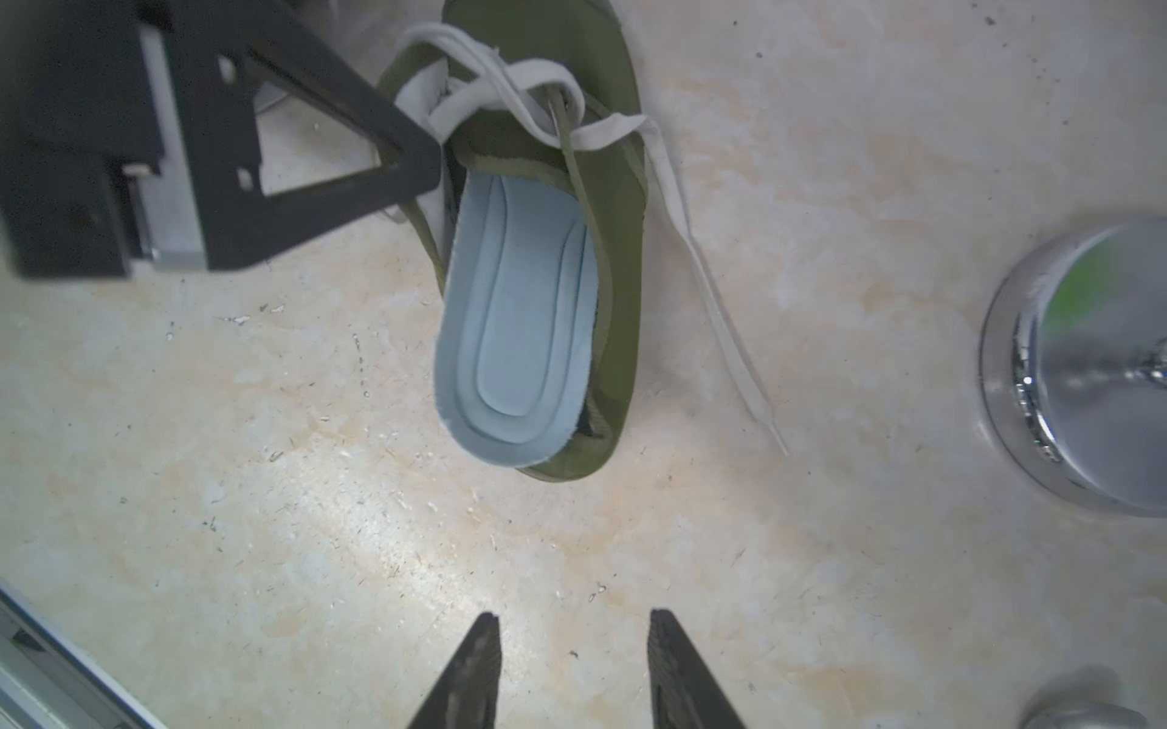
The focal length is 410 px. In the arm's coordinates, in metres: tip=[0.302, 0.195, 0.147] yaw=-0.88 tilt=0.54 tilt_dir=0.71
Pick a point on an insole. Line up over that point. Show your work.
Insole: at (524, 328)
Where the gripper would land: (582, 498)
Offset right in the image ≈ -0.023 m
Offset up in the image ≈ 0.076 m
Image right, in the arm's axes = (cos(yaw), sin(yaw)) = (cos(-0.88), sin(-0.88)) = (0.637, -0.771)
Image up, in the arm's axes = (-sin(yaw), cos(yaw)) = (0.771, 0.637)
Move = offset right · image right + offset up · image up = -0.023 · (0.637, -0.771) + 0.076 · (0.771, 0.637) = (0.044, 0.066) m
Goal = tip + move = (0.302, 0.195) + (0.044, 0.066) = (0.346, 0.261) m
Distance to move = √(0.044² + 0.066²) = 0.079 m
Already lined up (within 0.02 m)? 0.079 ≥ 0.02, so no
